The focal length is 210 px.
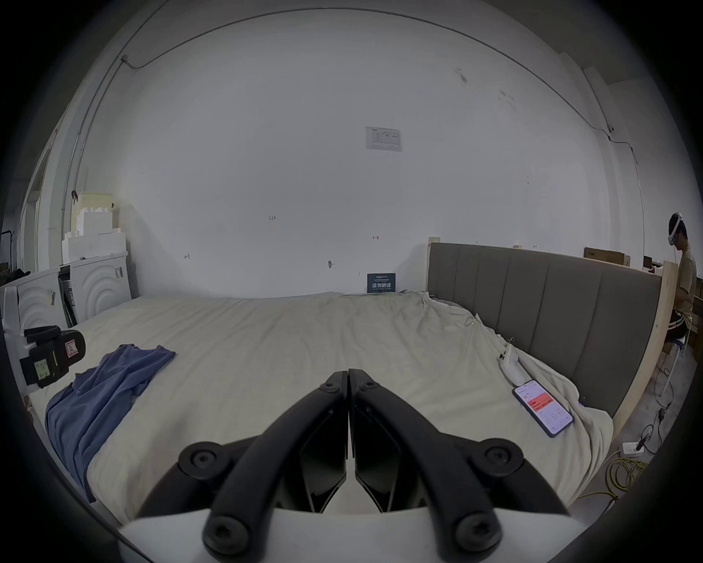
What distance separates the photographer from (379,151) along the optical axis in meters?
1.094

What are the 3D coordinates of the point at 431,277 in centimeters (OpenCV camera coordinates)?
(44.1, -2.6, 110.2)

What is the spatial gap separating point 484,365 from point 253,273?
3.986 feet

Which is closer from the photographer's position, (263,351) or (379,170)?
(263,351)

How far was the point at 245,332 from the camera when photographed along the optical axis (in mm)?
658

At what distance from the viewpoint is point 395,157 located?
1109 millimetres

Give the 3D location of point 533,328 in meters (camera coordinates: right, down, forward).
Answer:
(0.487, 0.124, 0.409)

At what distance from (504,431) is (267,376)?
0.521 m

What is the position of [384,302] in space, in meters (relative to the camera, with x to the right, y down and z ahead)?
(0.157, 0.101, 1.000)

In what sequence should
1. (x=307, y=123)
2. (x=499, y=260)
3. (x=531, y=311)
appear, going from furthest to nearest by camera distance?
(x=307, y=123) → (x=499, y=260) → (x=531, y=311)

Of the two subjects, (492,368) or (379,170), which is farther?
(379,170)

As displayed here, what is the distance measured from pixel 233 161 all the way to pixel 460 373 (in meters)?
1.501

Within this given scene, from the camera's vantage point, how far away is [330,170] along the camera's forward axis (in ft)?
3.590

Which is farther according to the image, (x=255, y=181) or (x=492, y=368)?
(x=255, y=181)

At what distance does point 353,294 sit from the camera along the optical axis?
1142 mm

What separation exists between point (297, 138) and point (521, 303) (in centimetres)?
134.8

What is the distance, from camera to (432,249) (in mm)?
1102

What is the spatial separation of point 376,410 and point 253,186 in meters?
1.311

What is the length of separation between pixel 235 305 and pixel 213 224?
561mm

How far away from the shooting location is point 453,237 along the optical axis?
123.9 cm

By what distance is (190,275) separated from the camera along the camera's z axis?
112.1 centimetres

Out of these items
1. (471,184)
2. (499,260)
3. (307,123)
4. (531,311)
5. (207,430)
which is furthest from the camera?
(471,184)

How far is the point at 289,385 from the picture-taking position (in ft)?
1.383
